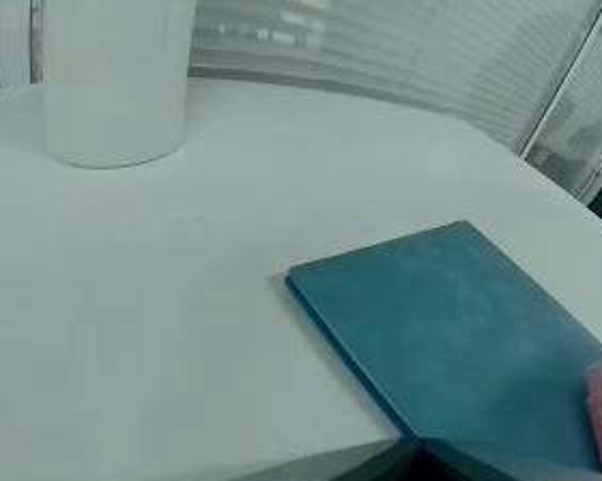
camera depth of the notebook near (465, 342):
5.6 inches.
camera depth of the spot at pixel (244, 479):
4.1 inches.
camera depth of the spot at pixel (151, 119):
8.7 inches.
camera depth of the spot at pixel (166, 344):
5.1 inches.
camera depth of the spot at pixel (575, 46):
24.6 inches.
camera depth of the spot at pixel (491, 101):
25.4 inches.
